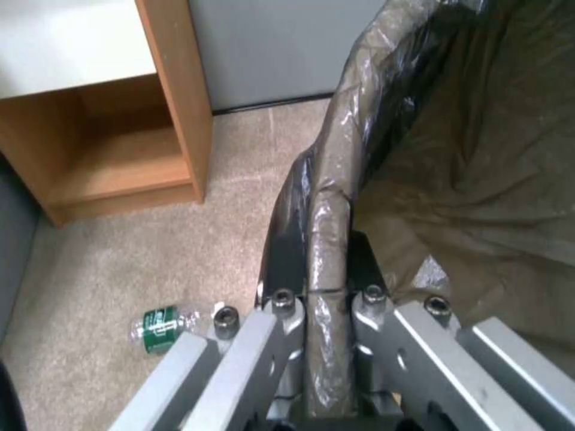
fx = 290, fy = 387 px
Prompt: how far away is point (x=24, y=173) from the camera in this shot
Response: about 69.5 cm

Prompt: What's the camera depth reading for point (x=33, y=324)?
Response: about 64.1 cm

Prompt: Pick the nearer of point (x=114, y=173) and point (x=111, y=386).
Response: point (x=111, y=386)

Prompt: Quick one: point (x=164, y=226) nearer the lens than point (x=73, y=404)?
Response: nope

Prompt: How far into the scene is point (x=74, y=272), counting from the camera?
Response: about 70.3 cm

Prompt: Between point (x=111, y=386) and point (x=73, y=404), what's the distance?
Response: about 6.9 cm

